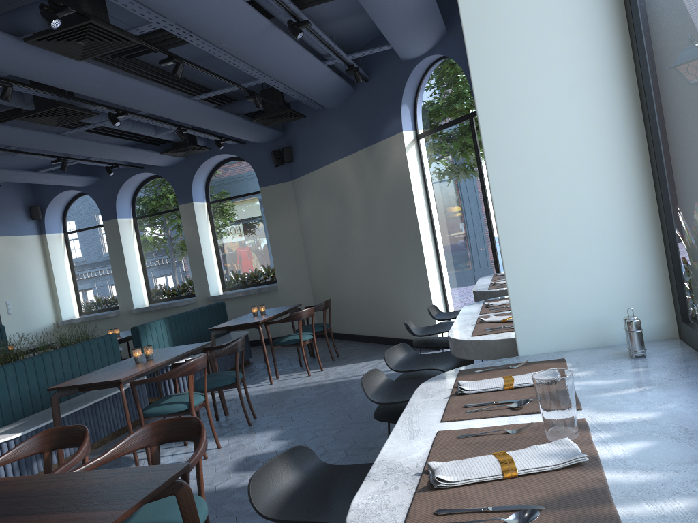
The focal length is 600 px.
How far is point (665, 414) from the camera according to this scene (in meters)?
1.24

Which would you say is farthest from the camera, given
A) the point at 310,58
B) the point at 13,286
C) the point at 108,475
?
the point at 13,286

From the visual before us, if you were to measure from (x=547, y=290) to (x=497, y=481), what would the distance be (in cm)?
100

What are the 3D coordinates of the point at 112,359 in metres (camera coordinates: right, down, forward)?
(-2.57, 1.06, 6.57)

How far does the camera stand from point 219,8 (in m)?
4.60

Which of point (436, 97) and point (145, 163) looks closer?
point (436, 97)

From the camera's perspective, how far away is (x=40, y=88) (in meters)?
5.85

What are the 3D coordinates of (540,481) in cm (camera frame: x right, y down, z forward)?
(32, 37, 102)

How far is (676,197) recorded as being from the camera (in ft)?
5.52

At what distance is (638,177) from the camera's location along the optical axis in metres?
1.84

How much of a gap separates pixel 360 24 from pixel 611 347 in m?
5.85

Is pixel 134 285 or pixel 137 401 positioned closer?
pixel 137 401

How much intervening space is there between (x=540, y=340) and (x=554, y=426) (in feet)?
2.64

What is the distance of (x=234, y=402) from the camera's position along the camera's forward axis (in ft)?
21.3

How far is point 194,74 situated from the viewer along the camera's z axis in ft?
24.9

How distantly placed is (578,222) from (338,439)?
3.21 metres

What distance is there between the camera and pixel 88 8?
4.55 m

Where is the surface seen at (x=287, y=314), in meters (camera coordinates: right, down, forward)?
(-1.06, 0.92, 10.35)

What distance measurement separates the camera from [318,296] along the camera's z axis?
10010 millimetres

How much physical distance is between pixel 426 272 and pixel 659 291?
547 centimetres

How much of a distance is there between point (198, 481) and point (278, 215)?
7.72m

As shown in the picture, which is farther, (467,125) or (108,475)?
(467,125)

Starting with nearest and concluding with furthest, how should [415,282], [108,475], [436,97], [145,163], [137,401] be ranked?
[108,475] < [137,401] < [436,97] < [415,282] < [145,163]
